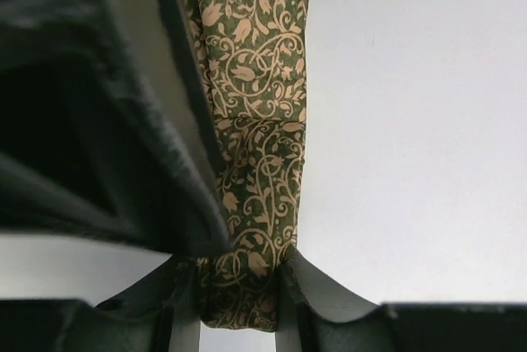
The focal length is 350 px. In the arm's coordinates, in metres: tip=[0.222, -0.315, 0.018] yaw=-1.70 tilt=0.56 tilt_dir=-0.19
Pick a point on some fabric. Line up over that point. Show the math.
Fabric: pixel (246, 23)
Where the gripper would land: (238, 238)
Error right in the image ≈ 0.003 m
Error up in the image ≈ 0.082 m
Image right, in the arm's axes = (cos(yaw), sin(yaw)) = (cos(-1.70), sin(-1.70)) = (-0.129, -0.992)
Image up, in the arm's axes = (-sin(yaw), cos(yaw)) = (0.992, -0.129)
Move = error right · image right + error up · image up = 0.003 · (-0.129, -0.992) + 0.082 · (0.992, -0.129) = (0.081, -0.014) m
Target = tip + move = (0.222, -0.315) + (0.081, -0.014) = (0.303, -0.329) m
Distance to move = √(0.081² + (-0.014)²) = 0.082 m
Lined up before the move (within 0.02 m)? 0.082 ≥ 0.02, so no
